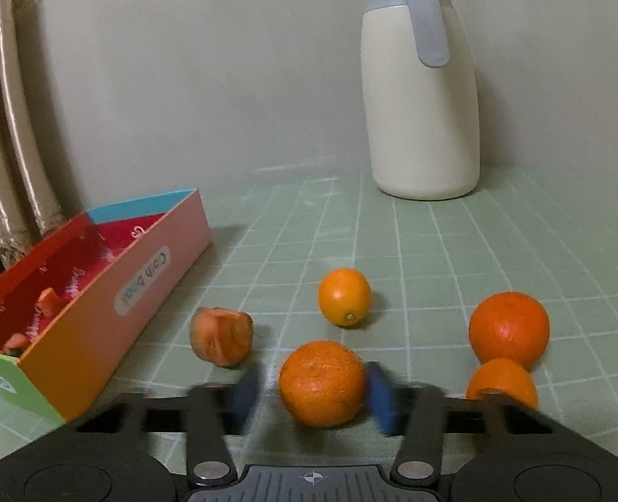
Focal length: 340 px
depth offset the point at (571, 113) relative to the colourful open box at (142, 281) (cm):
15
depth at the point at (314, 85) (cm):
46
the point at (589, 184) or the point at (73, 329) in front:
point at (73, 329)
the small kumquat-like fruit at (345, 297) z distance from camera (cm):
19
the point at (441, 384) depth from viewpoint (cm):
15
proximity winner the point at (154, 425) vs the point at (329, 323):
point at (154, 425)
